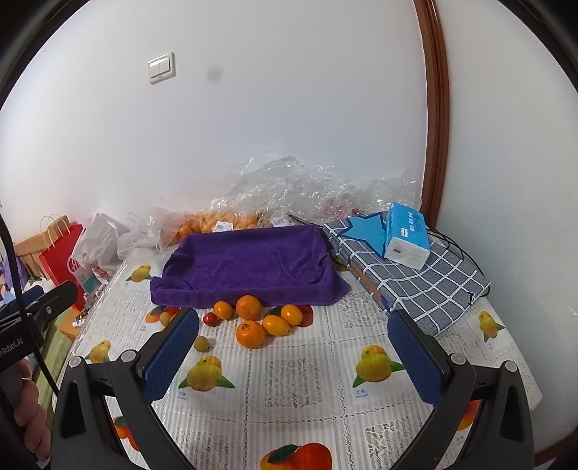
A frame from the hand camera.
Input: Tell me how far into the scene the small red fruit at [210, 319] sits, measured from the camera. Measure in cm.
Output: 34.1 cm.
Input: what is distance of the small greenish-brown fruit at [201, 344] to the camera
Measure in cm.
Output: 30.0 cm.
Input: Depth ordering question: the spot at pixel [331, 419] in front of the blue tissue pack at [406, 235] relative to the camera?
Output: Yes.
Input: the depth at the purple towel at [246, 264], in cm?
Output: 47.6 cm.
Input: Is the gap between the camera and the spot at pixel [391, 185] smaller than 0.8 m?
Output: Yes.
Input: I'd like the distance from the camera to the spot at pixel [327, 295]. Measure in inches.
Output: 14.5 in.
